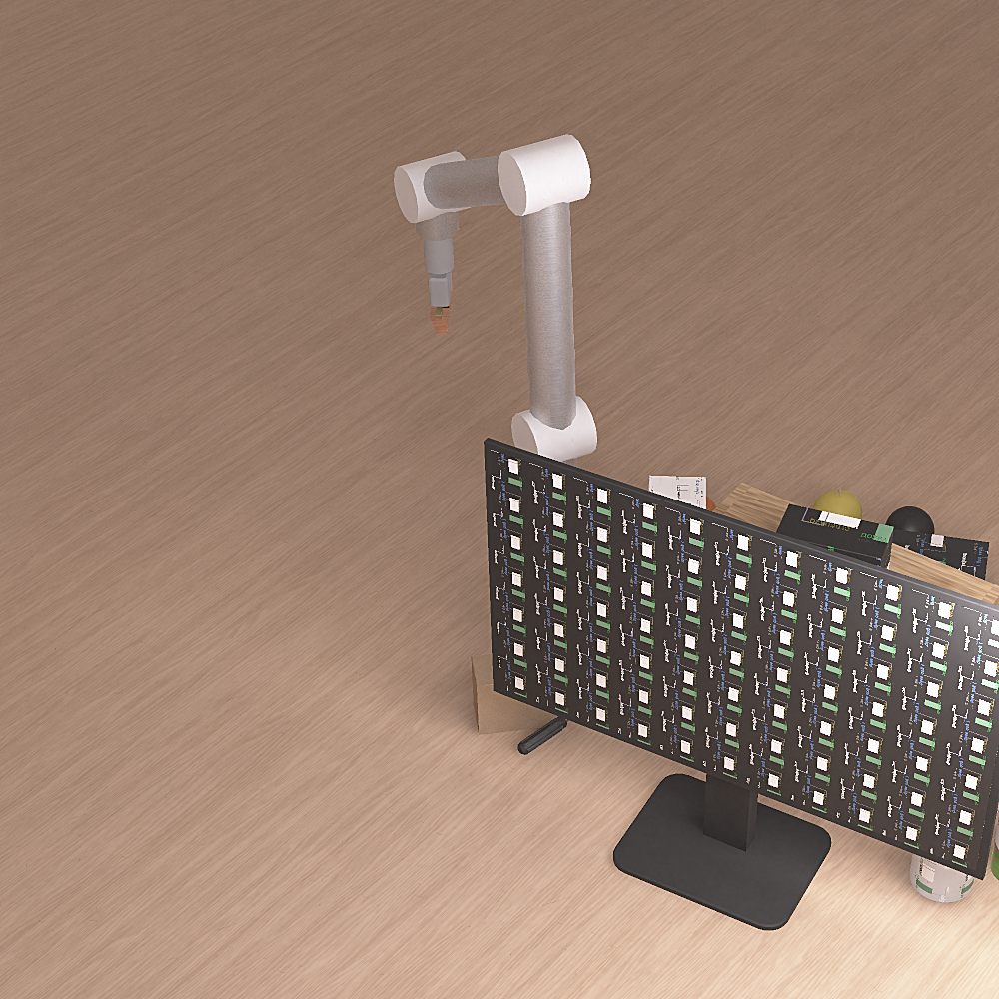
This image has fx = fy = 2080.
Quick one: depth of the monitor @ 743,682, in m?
2.25 metres
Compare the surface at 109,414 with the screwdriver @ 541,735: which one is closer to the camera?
the screwdriver @ 541,735
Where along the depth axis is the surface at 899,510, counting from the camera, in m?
2.82 metres
